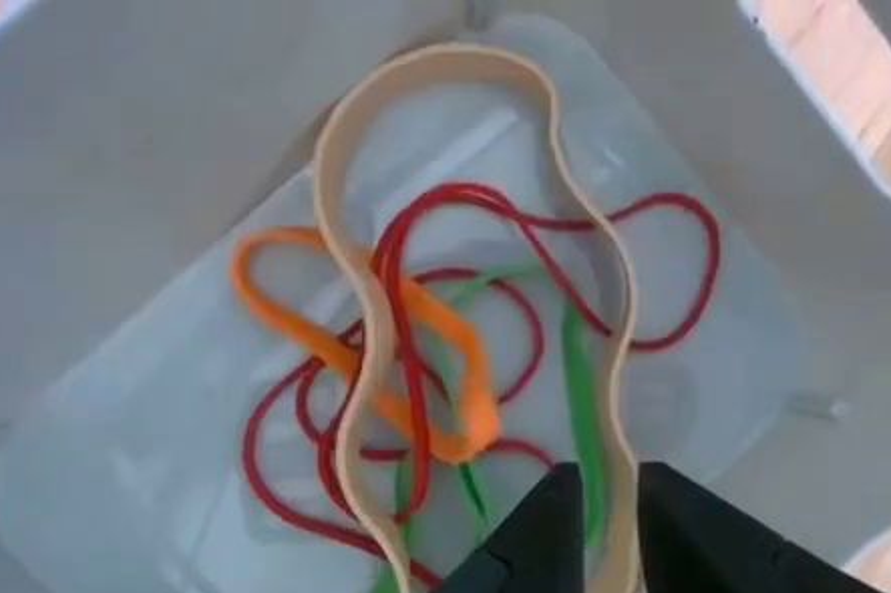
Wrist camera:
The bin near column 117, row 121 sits 3.8 in from the camera.
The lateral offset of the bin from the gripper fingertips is 2.9 in left.
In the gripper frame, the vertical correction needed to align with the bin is 2.2 in up.
